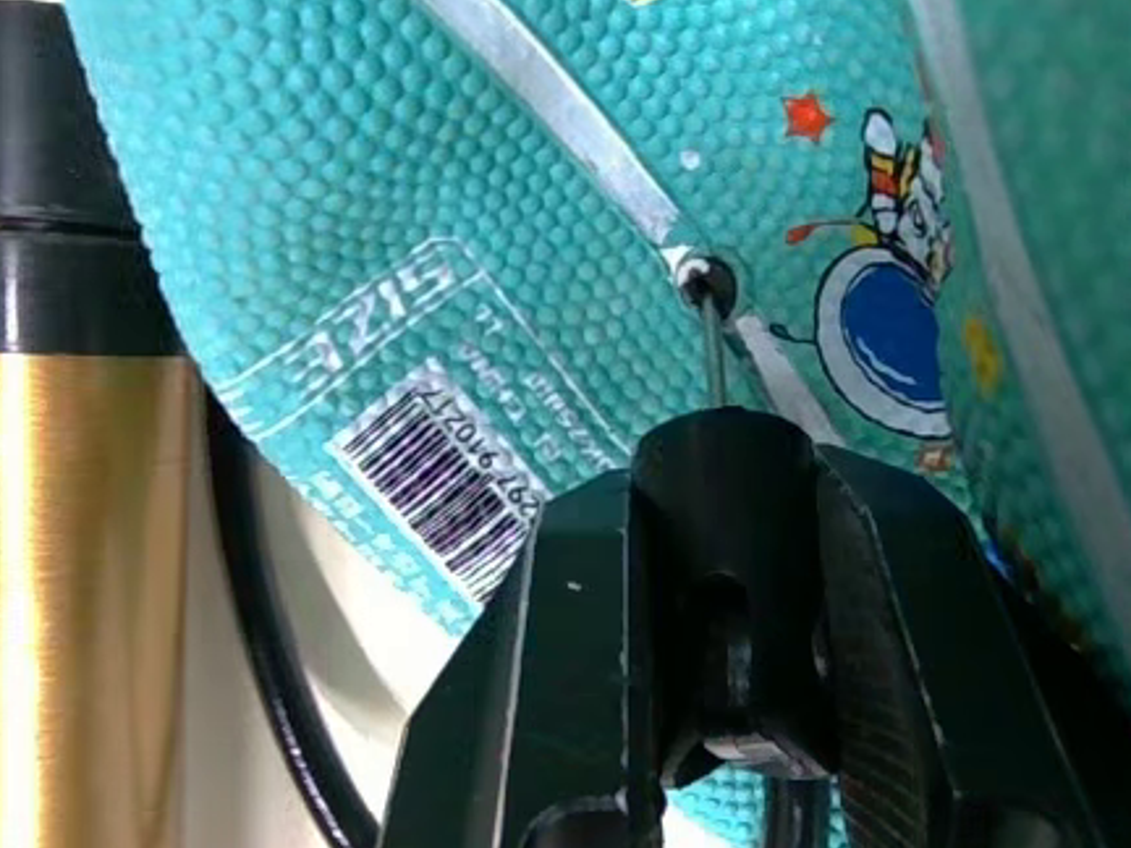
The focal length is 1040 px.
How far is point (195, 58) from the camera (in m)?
0.09
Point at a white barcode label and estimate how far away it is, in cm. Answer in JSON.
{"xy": [425, 454], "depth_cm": 11.2}
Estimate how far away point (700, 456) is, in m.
0.09
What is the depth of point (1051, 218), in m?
0.06
